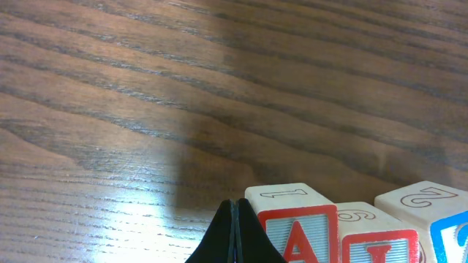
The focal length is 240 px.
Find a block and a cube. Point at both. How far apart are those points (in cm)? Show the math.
Block: pixel (296, 212), depth ≈ 8.1 cm
Cube: pixel (379, 239), depth ≈ 8.5 cm
Difference across the image ≈ 3.3 cm
Depth difference = 8.5 - 8.1 = 0.4 cm
Straight-line distance = √(difference across the image² + depth difference²) = √(3.3² + 0.4²) = 3.3 cm
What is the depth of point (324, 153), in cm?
11.4
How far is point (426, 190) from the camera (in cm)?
10.8
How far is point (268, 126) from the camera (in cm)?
11.1
